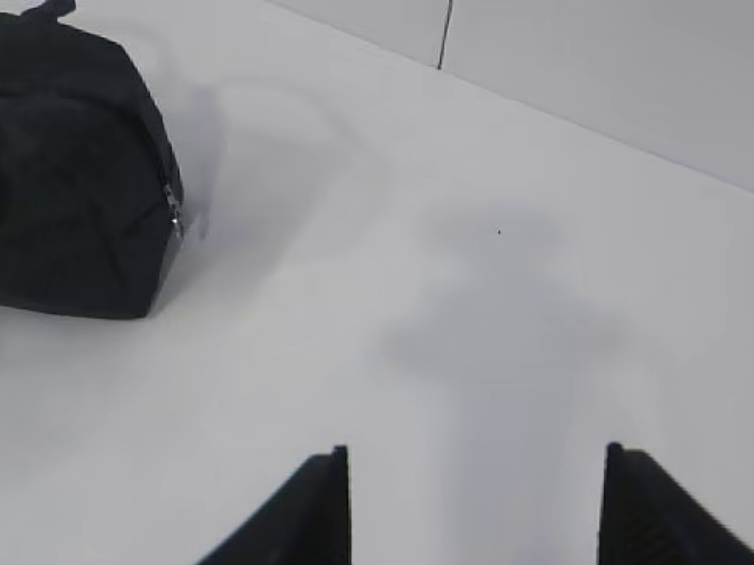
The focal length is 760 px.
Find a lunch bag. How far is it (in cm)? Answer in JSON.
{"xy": [68, 172], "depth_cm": 47.0}
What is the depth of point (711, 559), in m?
0.09
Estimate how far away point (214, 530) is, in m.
0.51
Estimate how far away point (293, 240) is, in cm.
64.8
